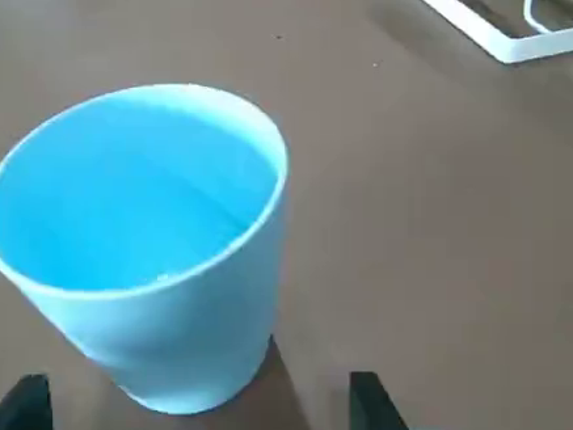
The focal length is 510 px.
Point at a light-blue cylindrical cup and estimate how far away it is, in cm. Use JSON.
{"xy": [133, 215], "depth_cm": 17.2}
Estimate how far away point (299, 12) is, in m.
0.36
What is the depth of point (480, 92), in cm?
26.8
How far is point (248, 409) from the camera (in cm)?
16.3
